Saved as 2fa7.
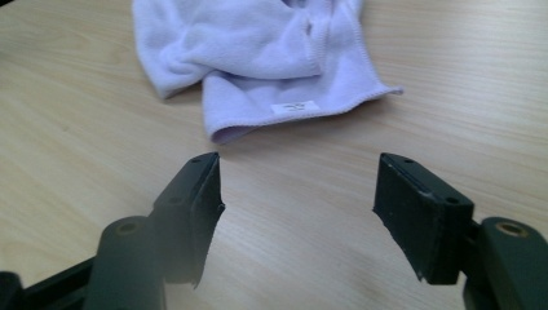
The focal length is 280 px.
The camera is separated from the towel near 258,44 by 24.3 centimeters.
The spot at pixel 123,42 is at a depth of 32.7 centimeters.
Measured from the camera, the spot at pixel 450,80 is 20.8 centimeters away.
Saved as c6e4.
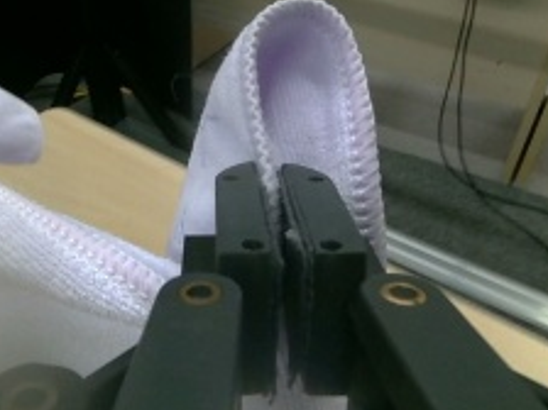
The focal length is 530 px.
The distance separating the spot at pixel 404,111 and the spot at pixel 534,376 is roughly 124.5 centimeters.
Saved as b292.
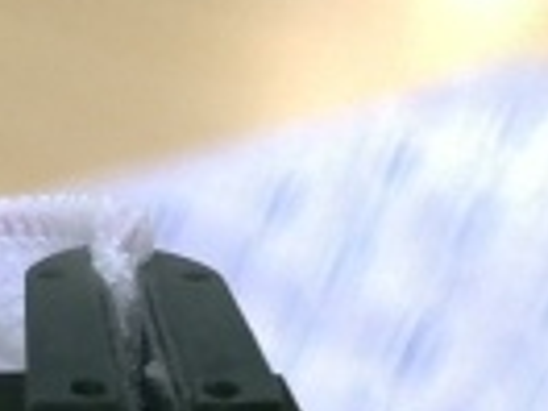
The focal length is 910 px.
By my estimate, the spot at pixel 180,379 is 8.3 centimeters from the camera.
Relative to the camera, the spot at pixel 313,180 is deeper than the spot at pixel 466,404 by 10.7 centimeters.
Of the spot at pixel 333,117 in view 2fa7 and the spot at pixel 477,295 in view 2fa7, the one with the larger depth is the spot at pixel 333,117 in view 2fa7.
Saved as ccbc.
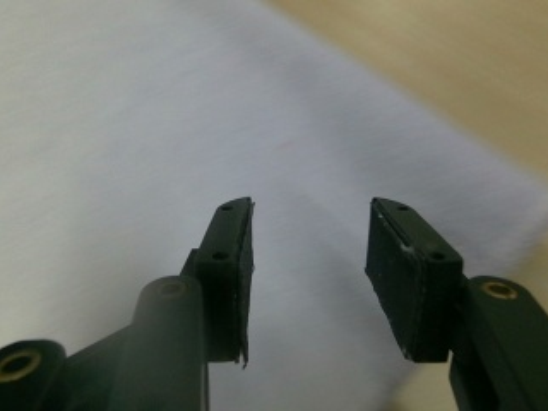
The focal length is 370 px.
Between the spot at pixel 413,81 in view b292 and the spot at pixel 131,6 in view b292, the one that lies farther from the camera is the spot at pixel 131,6 in view b292.
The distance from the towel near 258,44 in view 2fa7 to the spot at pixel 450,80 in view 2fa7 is 15.4 centimeters.
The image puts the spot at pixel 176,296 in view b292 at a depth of 10.2 centimeters.
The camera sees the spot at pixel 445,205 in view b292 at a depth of 42.9 centimeters.
